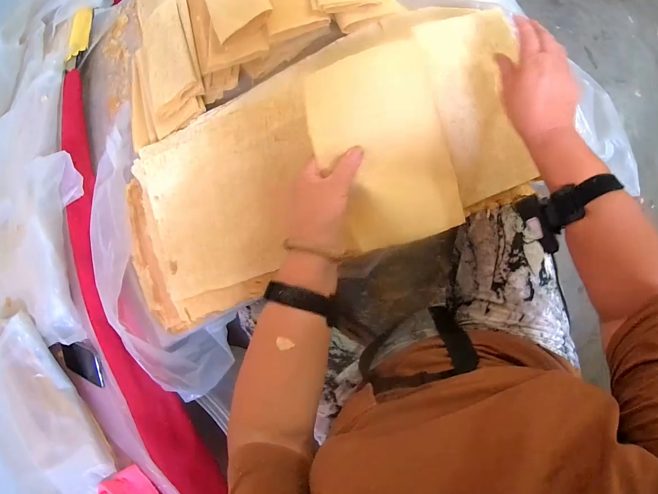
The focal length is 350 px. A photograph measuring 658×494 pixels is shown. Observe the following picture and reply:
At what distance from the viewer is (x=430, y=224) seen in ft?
1.352

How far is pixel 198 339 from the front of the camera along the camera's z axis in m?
0.648

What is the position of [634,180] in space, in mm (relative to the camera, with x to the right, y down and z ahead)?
(493, -118, 393)

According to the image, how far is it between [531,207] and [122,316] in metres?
0.693

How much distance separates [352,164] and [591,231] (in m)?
0.263

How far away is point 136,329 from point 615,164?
921mm

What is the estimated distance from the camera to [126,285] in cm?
58.4

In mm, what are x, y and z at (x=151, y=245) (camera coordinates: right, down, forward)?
(-333, -4, 577)

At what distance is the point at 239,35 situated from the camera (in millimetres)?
448

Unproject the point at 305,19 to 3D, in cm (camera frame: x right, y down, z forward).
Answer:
(-5.7, -34.6, 45.0)

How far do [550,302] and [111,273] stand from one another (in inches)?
27.01

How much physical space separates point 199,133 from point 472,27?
453mm

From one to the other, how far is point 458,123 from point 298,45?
0.979ft

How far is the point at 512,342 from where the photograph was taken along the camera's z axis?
0.382 m

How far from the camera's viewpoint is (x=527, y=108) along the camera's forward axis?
0.293 m

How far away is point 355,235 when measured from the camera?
1.358ft

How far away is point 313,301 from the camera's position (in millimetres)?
1104

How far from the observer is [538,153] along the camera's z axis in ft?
0.972
